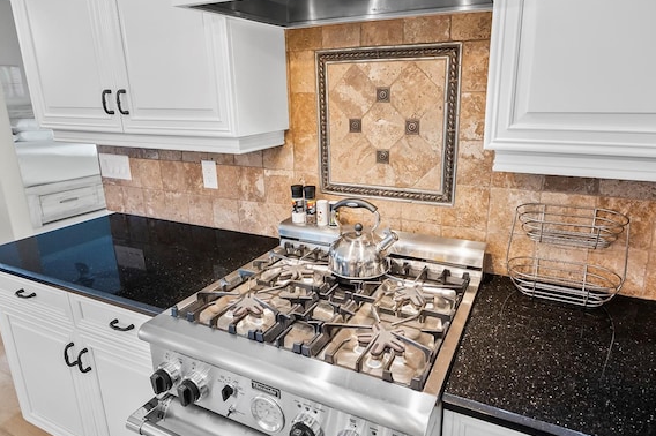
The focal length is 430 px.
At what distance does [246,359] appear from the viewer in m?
1.02

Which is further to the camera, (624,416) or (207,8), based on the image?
(207,8)

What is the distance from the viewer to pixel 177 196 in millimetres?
2018

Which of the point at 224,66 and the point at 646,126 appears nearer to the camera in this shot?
the point at 646,126

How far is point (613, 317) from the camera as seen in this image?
1158mm

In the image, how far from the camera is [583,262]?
127 centimetres

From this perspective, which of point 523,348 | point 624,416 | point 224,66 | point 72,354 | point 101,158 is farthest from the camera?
point 101,158

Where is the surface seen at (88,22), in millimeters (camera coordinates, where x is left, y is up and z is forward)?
(848, 694, 1554)

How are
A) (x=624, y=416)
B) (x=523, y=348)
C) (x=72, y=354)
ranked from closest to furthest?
(x=624, y=416)
(x=523, y=348)
(x=72, y=354)

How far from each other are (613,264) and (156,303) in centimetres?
135

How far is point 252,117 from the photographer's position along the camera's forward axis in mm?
1452

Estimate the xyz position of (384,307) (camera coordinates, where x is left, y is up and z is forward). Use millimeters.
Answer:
(-152, -242, 1178)

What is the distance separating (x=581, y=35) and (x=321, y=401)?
932 mm

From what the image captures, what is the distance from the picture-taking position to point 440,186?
1.42 m

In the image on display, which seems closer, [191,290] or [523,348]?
[523,348]

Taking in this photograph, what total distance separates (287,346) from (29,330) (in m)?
1.30

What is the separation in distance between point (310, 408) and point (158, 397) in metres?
0.50

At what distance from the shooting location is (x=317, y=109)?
5.17 feet

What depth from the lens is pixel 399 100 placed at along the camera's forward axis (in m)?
1.41

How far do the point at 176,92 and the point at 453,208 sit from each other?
997 mm

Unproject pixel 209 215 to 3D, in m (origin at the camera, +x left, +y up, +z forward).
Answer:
(0.53, 0.01, 1.96)

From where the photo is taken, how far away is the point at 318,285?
1303 mm

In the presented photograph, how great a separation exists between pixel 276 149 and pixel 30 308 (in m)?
1.11
